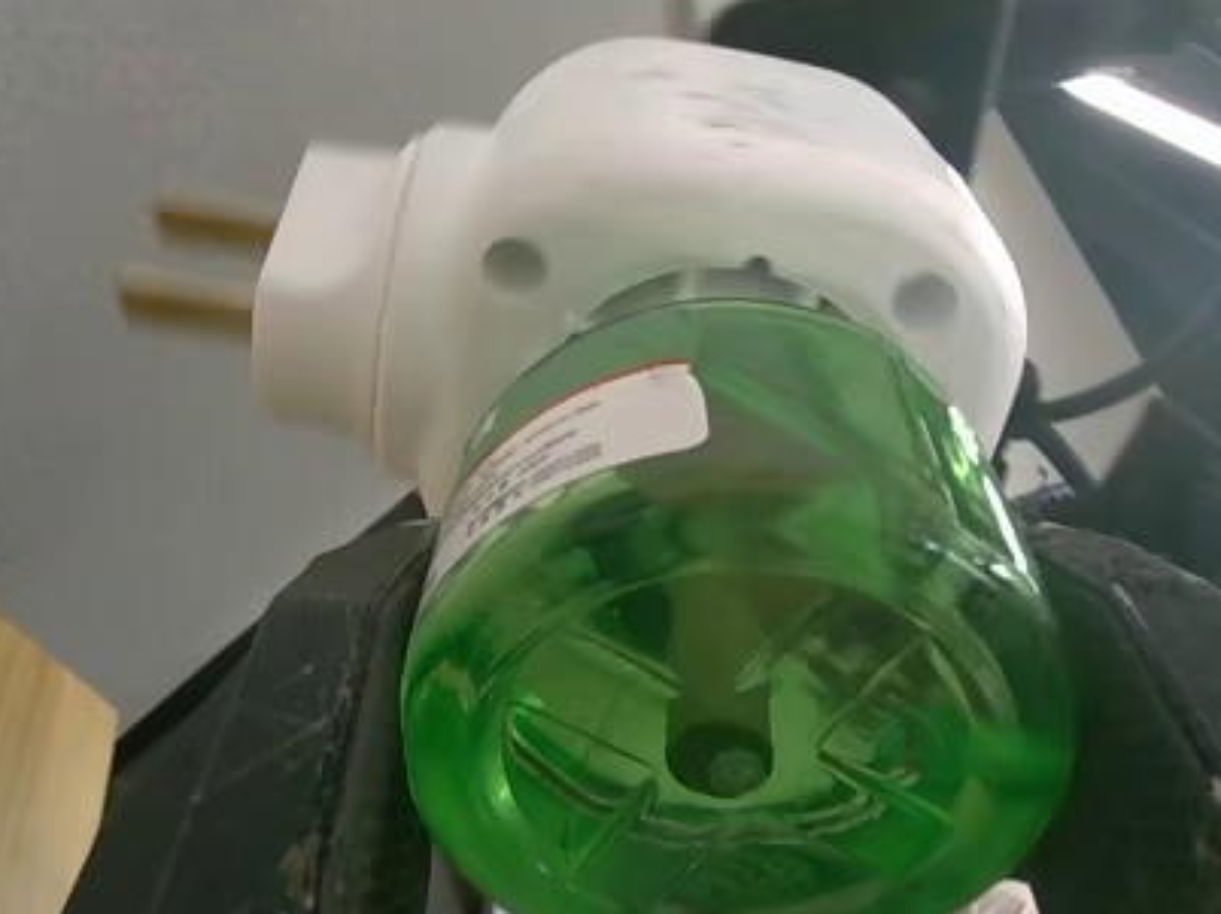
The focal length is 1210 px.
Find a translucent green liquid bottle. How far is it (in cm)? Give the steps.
Location: (739, 712)
Edges: (404, 714), (1030, 564)
Apparent span = √((1030 - 404)² + (714 - 564)²) = 644 px
Real span ≈ 4.0 cm
Distance = focal length · real span / apparent span = 1210 · 4.0 / 644 = 7.5 cm
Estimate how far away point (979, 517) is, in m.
0.076
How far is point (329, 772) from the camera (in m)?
0.065
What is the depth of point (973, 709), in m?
0.075
